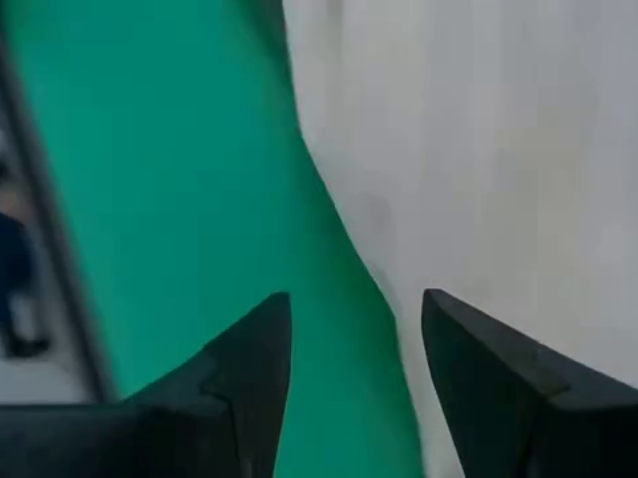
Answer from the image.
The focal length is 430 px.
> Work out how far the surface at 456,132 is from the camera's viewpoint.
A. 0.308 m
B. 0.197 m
B. 0.197 m
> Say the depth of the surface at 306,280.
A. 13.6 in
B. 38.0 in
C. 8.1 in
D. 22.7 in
C. 8.1 in
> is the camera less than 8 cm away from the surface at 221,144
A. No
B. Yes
A. No
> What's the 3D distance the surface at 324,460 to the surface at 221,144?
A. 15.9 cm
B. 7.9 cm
A. 15.9 cm
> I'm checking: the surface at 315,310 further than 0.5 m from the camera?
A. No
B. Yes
A. No
